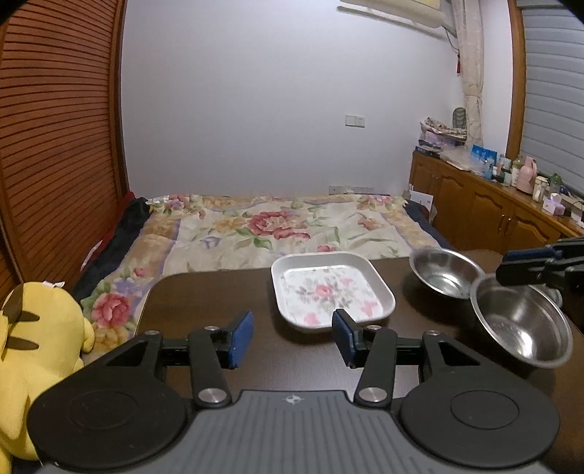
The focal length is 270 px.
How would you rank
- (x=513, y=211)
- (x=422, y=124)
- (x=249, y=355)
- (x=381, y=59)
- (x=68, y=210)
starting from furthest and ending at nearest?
(x=422, y=124) → (x=381, y=59) → (x=513, y=211) → (x=68, y=210) → (x=249, y=355)

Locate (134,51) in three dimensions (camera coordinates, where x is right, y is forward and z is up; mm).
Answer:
(-1210, 1349, 1511)

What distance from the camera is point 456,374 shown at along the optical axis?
62 millimetres

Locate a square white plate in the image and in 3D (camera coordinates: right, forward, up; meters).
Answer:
(330,287), at (0.048, 0.365, -0.050)

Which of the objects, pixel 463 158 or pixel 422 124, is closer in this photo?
pixel 463 158

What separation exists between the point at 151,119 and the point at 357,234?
172.4 cm

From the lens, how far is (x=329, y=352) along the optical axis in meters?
0.272

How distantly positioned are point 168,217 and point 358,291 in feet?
3.212

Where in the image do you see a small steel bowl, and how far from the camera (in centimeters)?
(444, 273), 38.4 centimeters

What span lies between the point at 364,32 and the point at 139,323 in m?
2.348

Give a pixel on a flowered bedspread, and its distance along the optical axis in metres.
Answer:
(277, 226), 1.133 metres

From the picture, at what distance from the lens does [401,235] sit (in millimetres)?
1130

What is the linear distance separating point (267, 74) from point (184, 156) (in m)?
0.879

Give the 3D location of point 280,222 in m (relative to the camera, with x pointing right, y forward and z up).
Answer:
(-0.060, 1.165, 0.123)

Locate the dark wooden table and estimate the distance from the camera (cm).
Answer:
[204,305], 32.7 cm

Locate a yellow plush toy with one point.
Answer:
[33, 335]

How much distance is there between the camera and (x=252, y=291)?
1.168 feet

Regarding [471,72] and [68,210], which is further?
[471,72]

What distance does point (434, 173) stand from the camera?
1886 millimetres

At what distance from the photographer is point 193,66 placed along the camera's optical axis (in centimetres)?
153.0

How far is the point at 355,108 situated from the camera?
1.888m

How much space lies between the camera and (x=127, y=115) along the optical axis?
1.594m

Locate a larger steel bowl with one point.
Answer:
(522, 325)
